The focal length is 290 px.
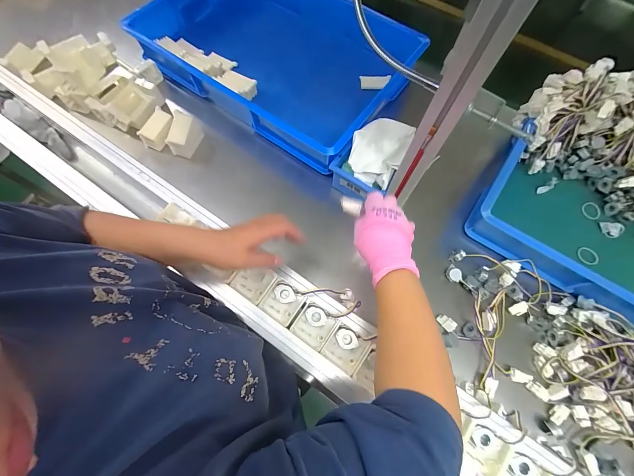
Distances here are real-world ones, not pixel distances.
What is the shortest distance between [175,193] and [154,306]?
0.257 meters

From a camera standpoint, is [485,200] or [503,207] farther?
[503,207]

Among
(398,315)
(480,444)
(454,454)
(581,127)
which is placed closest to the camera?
(454,454)

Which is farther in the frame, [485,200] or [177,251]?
[485,200]

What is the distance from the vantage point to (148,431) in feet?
0.558

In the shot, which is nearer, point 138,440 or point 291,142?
point 138,440

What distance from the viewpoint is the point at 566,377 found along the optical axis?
1.623 ft

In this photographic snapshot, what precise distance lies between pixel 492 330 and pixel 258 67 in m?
1.071

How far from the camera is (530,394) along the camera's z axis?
514 millimetres

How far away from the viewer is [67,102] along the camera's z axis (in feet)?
2.181

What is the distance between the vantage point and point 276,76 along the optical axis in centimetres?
105.5

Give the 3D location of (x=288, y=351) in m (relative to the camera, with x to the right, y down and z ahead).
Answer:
(-0.040, 0.156, 0.401)

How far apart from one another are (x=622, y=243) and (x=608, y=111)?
0.268 m

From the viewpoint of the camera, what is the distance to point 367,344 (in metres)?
0.398

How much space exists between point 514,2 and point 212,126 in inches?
26.07

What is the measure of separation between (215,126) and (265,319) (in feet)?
1.780

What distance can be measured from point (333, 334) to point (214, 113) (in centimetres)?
62.0

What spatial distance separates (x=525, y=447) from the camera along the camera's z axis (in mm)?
358

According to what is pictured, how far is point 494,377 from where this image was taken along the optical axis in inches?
19.73

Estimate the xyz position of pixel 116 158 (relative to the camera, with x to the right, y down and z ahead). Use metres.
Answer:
(-0.350, -0.139, 0.509)

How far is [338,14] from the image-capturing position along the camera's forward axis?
0.815 meters

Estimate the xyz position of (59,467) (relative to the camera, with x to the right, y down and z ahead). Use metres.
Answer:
(-0.121, 0.108, 0.138)

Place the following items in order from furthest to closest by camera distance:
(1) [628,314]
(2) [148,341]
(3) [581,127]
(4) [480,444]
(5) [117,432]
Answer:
1. (3) [581,127]
2. (1) [628,314]
3. (4) [480,444]
4. (2) [148,341]
5. (5) [117,432]
